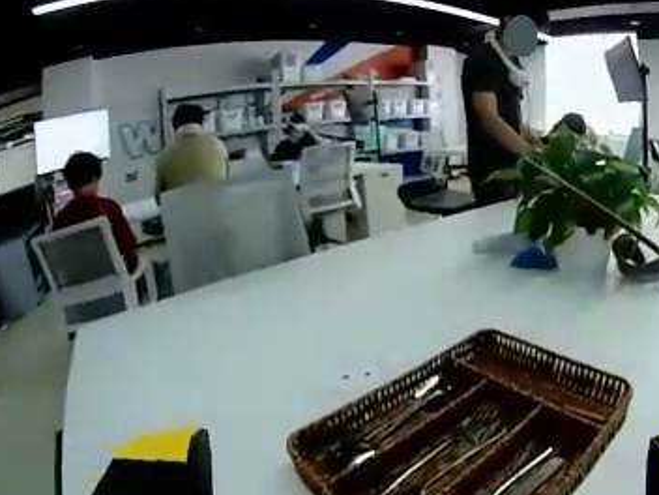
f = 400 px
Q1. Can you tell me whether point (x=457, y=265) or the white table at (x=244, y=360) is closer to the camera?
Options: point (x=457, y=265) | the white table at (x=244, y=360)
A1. the white table at (x=244, y=360)

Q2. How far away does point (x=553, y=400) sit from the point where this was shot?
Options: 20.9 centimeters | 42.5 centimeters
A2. 42.5 centimeters

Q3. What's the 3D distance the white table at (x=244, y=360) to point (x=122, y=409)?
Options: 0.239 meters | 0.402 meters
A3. 0.239 meters

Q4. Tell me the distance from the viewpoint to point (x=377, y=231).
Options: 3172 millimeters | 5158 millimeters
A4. 3172 millimeters

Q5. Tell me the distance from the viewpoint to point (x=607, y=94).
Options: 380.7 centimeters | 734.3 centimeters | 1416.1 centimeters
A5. 380.7 centimeters

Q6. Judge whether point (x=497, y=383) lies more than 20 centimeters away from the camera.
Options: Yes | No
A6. Yes

